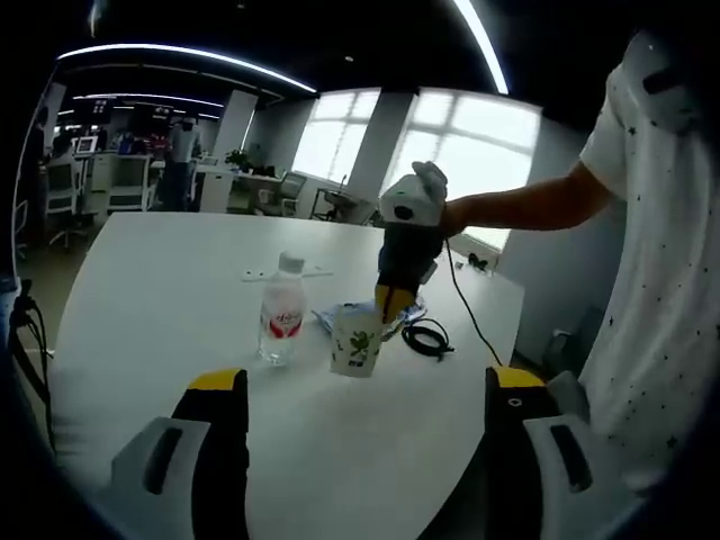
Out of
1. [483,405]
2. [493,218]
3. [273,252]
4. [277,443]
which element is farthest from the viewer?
[273,252]

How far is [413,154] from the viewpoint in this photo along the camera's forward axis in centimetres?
283.9

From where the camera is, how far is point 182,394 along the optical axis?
20.0 cm

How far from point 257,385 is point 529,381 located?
318 millimetres

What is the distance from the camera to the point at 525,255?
2052mm

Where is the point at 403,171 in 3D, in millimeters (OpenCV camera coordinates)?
(492, -1281, 2957)

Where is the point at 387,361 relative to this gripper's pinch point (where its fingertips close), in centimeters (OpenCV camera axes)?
(4.2, 12.7, 29.6)

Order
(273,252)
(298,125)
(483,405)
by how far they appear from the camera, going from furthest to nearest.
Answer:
(298,125) → (273,252) → (483,405)

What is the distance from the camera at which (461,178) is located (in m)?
2.47

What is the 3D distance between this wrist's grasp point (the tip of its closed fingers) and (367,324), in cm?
14.4

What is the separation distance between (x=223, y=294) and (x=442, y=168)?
9.201 ft

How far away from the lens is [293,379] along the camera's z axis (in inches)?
12.21

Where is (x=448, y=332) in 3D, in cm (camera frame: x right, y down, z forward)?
(22.3, 17.7, 60.1)

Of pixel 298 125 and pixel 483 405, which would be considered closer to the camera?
pixel 483 405

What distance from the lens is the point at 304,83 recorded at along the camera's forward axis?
337.5cm

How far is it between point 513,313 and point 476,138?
2269mm

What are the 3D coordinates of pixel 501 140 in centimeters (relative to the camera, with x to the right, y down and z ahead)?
(153.5, -145.1, 209.0)

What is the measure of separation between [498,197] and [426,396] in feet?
1.15

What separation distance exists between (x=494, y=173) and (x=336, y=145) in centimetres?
265.0

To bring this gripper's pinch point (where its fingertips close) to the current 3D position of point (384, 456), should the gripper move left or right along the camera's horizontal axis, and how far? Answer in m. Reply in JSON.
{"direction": "right", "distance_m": 0.025}

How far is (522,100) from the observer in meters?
1.75

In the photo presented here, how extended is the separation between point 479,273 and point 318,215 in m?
2.51

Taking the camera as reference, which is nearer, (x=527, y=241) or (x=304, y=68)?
(x=527, y=241)

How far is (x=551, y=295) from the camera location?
1.87 meters

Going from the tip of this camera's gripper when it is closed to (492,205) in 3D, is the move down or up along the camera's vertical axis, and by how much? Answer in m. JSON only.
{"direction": "up", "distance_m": 0.146}

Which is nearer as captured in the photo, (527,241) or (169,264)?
(169,264)

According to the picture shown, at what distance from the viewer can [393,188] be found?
27.2cm
